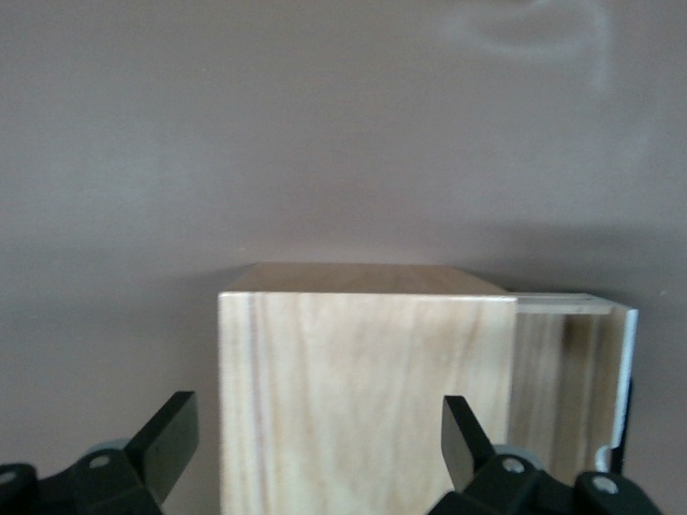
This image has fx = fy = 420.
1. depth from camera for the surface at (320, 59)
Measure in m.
0.534 metres
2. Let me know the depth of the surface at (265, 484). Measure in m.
0.375 metres
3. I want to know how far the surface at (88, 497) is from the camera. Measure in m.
0.092 metres
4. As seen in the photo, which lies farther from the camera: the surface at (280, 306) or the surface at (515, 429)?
the surface at (515, 429)
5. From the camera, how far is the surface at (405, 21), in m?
0.533 metres
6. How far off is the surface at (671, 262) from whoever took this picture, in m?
0.582 metres
